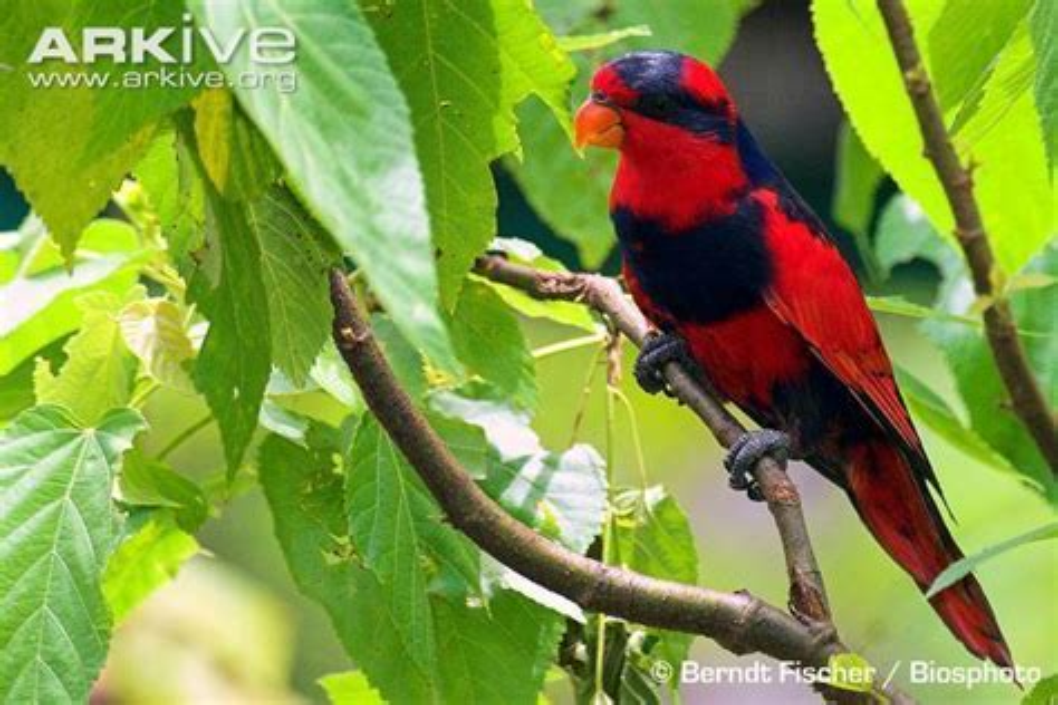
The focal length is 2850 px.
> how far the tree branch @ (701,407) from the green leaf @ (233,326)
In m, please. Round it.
0.35
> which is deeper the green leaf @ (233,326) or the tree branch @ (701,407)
tree branch
